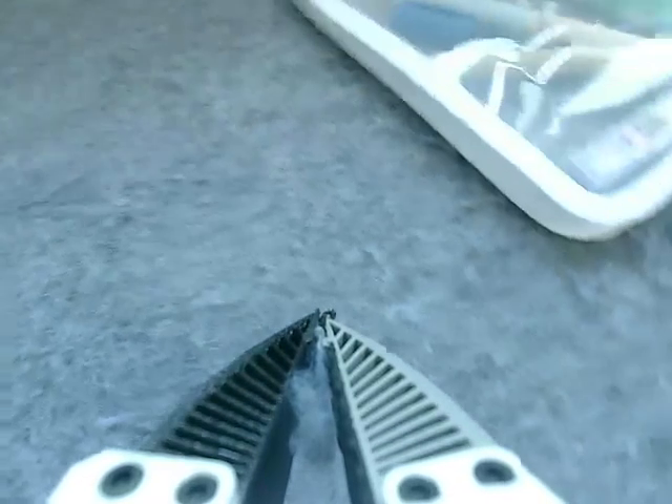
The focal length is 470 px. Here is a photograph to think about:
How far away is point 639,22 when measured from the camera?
256 millimetres

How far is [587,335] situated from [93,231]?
0.212 m

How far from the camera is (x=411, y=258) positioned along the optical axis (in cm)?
20.3

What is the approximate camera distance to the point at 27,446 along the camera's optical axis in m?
0.176

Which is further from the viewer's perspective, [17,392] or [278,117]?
[278,117]

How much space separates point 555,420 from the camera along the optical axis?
17.3 cm

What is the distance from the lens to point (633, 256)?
0.653 ft

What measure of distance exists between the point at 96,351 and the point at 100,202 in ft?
0.232

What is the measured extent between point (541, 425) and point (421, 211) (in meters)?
0.097

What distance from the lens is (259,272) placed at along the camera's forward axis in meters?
0.202

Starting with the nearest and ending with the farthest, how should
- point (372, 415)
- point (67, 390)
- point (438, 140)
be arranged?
1. point (372, 415)
2. point (67, 390)
3. point (438, 140)

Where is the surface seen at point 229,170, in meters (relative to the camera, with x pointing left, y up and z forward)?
(0.051, 0.039, 0.225)

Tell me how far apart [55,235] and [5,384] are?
0.066 m

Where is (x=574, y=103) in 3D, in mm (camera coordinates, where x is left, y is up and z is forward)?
(-115, 73, 232)

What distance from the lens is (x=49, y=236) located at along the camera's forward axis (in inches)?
8.41

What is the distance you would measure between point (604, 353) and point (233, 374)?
148 mm

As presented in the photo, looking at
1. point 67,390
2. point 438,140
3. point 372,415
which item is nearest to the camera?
point 372,415

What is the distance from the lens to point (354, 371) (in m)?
0.108

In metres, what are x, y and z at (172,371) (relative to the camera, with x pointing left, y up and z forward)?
(0.064, -0.046, 0.186)

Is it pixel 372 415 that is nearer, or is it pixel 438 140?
pixel 372 415

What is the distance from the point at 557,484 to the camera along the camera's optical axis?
0.539ft

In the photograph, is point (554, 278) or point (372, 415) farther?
point (554, 278)

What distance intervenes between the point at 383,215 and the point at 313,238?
3.3cm
